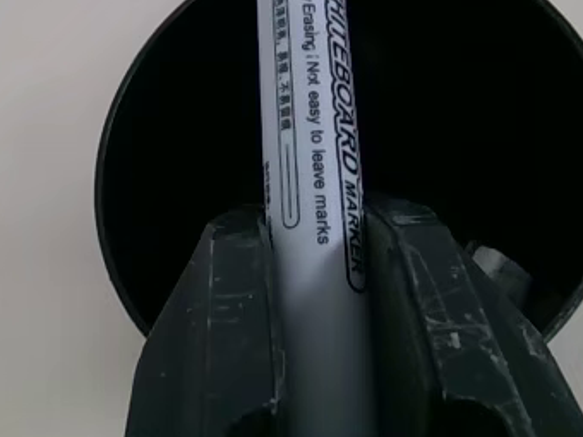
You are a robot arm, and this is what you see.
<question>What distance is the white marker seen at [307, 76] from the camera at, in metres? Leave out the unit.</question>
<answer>0.096</answer>
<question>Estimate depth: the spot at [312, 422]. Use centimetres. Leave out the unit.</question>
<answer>8.4</answer>
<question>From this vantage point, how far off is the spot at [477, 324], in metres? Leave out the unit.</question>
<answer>0.069</answer>
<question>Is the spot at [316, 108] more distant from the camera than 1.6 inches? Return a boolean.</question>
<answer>true</answer>
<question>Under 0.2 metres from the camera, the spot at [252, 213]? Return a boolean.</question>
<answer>true</answer>
